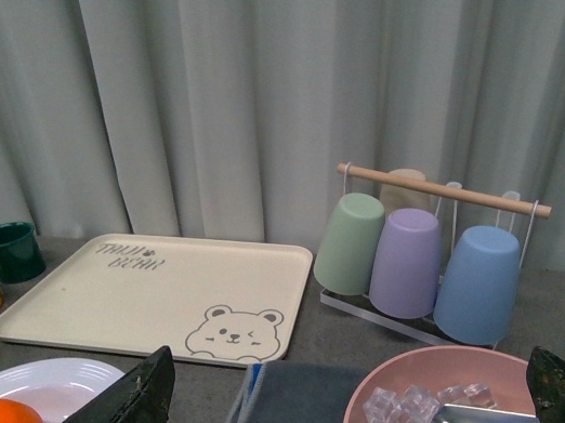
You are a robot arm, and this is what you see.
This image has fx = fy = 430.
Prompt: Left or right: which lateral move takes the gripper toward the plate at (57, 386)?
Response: left

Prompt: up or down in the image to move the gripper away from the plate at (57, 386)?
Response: up

